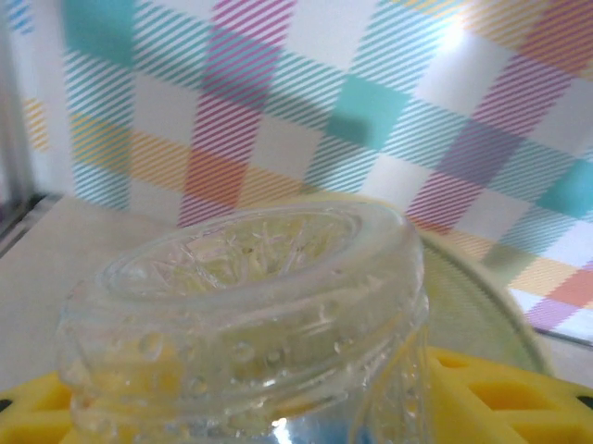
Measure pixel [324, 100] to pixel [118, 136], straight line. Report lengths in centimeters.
They're about 30.7 centimeters apart.
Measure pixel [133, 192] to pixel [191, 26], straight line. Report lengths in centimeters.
They're about 28.7 centimeters apart.
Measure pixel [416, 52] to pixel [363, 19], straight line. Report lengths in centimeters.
They're about 7.5 centimeters apart.
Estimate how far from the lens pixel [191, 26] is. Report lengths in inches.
Maybe 17.0 inches.
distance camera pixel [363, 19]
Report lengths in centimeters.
Depth: 41.5 centimeters.
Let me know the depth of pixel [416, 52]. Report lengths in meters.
Maybe 0.434 meters.
